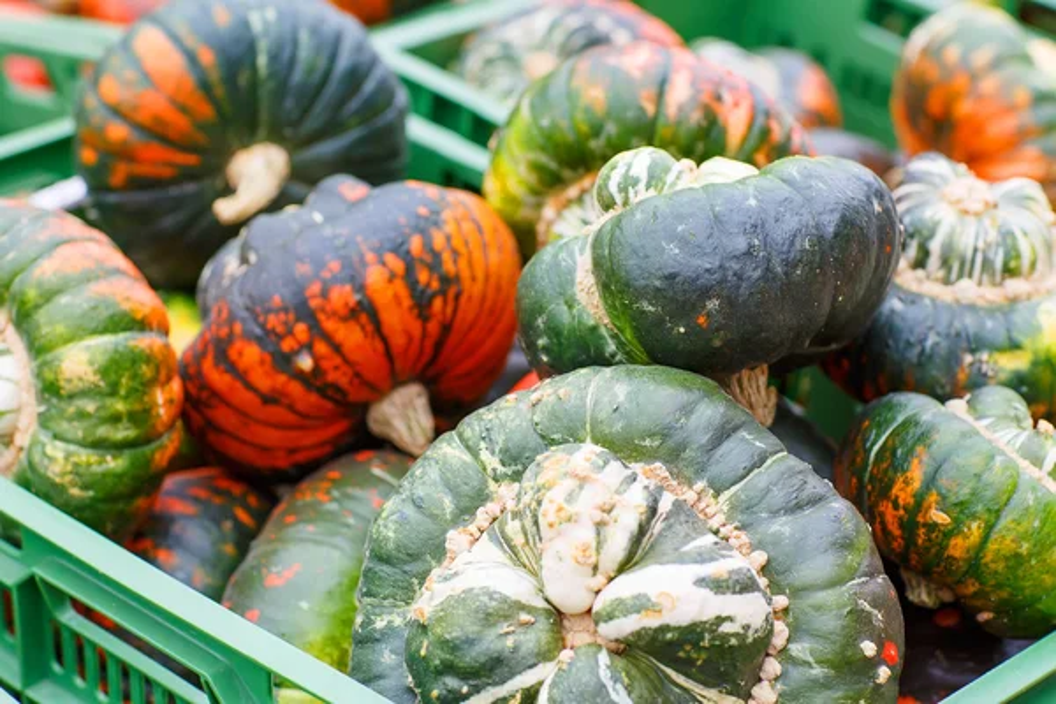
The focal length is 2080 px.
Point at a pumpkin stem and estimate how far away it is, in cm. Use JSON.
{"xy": [252, 182], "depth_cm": 109.0}
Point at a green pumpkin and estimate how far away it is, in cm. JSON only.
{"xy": [711, 268], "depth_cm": 82.0}
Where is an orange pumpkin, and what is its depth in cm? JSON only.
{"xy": [349, 324], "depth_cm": 95.2}
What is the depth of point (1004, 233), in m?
0.959
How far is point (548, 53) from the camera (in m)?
1.364
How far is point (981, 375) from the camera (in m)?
0.936
